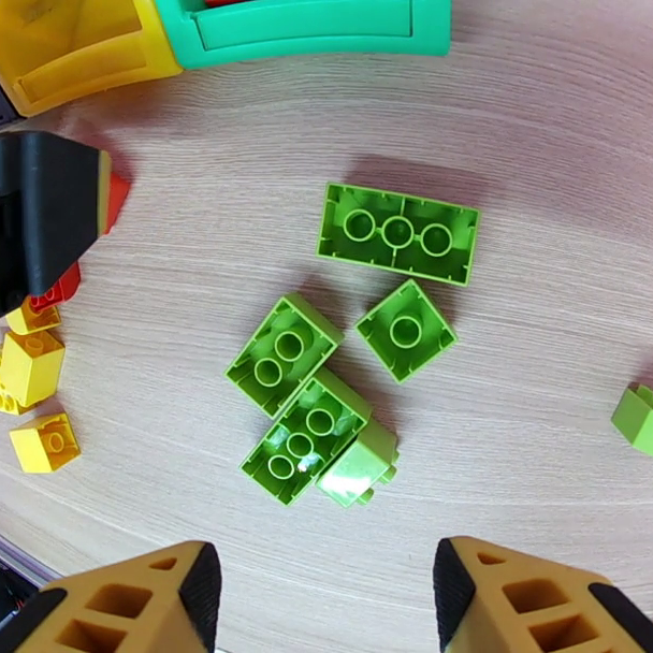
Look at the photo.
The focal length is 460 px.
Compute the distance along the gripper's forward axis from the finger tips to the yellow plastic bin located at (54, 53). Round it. 8 in
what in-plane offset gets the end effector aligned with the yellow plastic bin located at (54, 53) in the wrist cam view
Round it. Left 7 in and up 6 in
